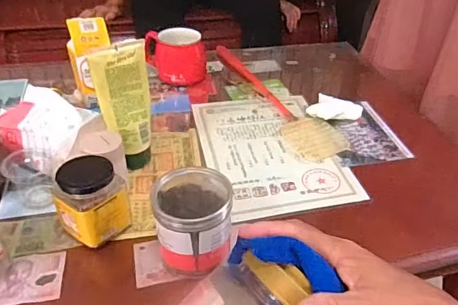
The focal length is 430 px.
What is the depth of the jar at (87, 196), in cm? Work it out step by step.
Edge pixels: (93, 155), (93, 248)
Real span ~ 10.9 cm
Span in pixels = 248 - 155 = 93 px
Distance from the camera = focal length * real span / span in pixels = 430 * 10.9 / 93 = 50.4 cm
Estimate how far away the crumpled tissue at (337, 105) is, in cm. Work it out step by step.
Edge pixels: (311, 105), (360, 117)
Real span ~ 8.9 cm
Span in pixels = sqrt((360 - 311)**2 + (117 - 105)**2) = 50 px
Distance from the camera = focal length * real span / span in pixels = 430 * 8.9 / 50 = 76.5 cm
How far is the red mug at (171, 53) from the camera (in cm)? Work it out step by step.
Edge pixels: (145, 57), (206, 57)
Real span ~ 11.4 cm
Span in pixels = 206 - 145 = 61 px
Distance from the camera = focal length * real span / span in pixels = 430 * 11.4 / 61 = 80.4 cm
